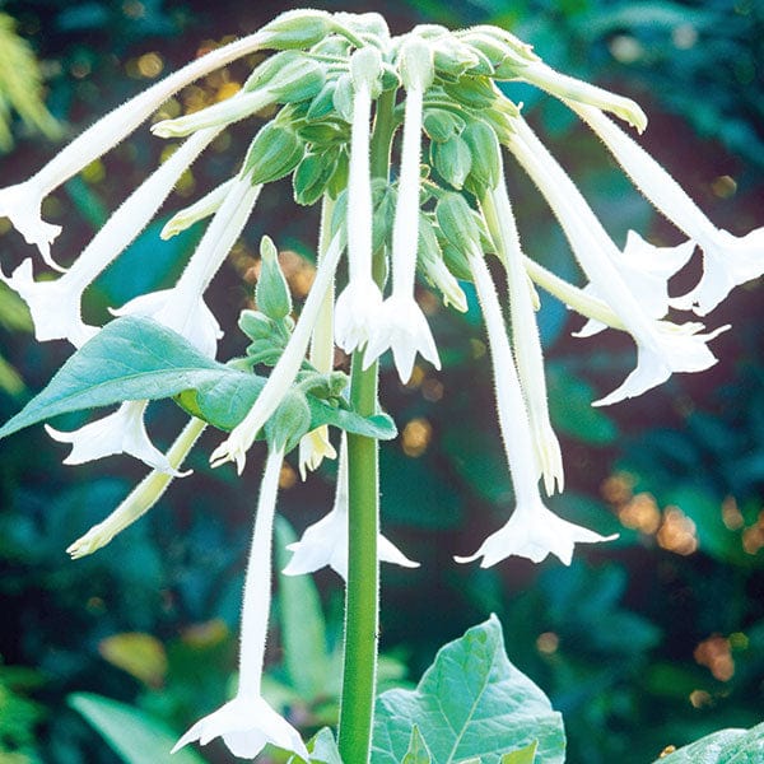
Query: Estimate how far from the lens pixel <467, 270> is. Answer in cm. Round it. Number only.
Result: 47
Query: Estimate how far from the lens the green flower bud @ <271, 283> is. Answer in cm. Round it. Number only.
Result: 48
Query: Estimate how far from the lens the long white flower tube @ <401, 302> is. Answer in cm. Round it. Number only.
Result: 43
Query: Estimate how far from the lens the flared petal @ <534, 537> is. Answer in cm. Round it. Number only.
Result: 48
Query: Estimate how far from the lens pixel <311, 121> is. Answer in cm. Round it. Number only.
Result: 46
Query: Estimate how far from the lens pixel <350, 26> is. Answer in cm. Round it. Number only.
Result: 47
